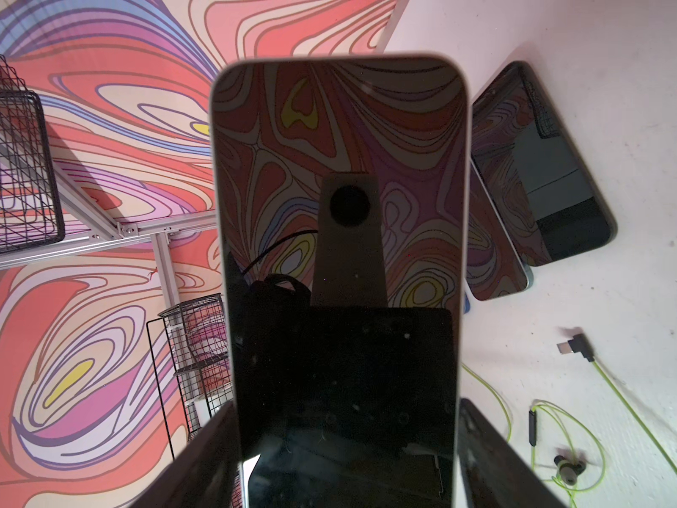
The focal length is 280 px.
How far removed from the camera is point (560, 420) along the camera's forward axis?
0.26 meters

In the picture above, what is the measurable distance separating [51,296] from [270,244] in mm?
755

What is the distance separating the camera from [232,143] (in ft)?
0.27

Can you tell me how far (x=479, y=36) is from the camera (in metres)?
0.25

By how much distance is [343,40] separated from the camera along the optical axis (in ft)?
1.28

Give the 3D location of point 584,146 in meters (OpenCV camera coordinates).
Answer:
(0.179, -0.072, 0.197)

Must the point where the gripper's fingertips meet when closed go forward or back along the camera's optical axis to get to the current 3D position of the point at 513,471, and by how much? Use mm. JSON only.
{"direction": "back", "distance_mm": 33}

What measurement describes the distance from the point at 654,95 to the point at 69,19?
19.25 inches

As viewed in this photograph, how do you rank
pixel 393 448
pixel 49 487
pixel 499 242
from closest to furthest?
1. pixel 393 448
2. pixel 499 242
3. pixel 49 487

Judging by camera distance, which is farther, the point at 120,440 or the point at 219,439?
the point at 120,440

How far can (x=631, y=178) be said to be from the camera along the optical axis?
0.584 ft

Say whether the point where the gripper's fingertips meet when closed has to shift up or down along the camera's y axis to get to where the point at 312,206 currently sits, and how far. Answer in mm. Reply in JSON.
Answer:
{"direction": "up", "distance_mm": 64}

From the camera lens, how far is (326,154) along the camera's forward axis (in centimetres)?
8.3

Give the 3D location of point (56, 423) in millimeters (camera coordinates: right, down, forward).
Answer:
(-533, 301, 561)

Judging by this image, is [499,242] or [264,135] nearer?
[264,135]

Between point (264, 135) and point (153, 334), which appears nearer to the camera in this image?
point (264, 135)

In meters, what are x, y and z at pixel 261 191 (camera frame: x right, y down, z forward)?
(-0.023, -0.017, 0.085)

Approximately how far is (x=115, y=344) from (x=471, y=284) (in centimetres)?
70.2

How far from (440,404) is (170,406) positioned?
71.2cm

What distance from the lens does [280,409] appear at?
0.09m

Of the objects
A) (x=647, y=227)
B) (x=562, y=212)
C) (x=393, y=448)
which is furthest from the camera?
(x=562, y=212)

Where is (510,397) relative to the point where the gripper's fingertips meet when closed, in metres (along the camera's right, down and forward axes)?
(0.185, 0.097, 0.210)

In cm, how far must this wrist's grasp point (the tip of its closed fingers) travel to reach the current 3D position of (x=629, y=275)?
22.3

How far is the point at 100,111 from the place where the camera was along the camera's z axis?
391 millimetres

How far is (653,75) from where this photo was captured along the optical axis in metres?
0.16

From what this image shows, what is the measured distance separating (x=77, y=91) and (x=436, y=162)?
0.47 metres

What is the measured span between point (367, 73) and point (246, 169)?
0.04 m
